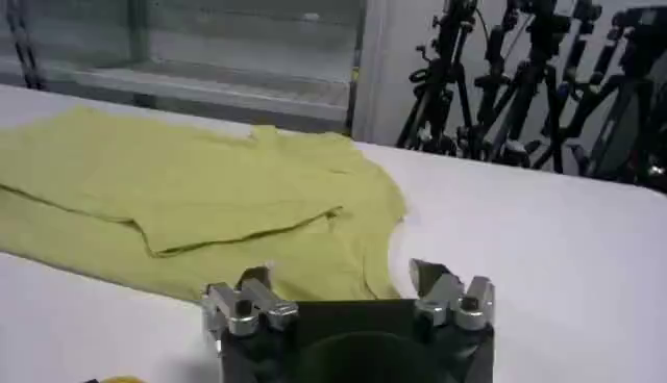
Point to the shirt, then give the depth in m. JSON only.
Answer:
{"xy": [199, 197], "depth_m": 0.348}

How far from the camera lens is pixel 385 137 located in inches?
58.32

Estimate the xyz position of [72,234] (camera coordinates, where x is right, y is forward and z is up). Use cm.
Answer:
(-21.1, 27.1, -2.9)

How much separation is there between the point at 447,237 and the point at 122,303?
0.268 meters

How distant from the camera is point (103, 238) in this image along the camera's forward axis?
0.272 metres

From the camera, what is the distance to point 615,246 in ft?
1.134

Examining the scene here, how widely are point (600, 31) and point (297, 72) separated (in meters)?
1.039

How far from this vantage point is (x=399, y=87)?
1.384 m

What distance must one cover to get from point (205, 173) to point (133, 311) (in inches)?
8.25

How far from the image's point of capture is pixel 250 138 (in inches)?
20.09

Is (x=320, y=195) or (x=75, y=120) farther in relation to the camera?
(x=75, y=120)

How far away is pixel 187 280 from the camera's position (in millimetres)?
242

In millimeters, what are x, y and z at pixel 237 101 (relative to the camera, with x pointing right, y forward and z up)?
(-302, 1035, 290)

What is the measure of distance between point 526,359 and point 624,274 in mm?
168

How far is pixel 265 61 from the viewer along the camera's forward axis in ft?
4.373

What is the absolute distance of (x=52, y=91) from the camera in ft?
3.436

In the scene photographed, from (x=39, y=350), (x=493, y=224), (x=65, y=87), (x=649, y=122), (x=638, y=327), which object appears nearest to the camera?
(x=39, y=350)

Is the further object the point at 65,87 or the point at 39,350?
the point at 65,87
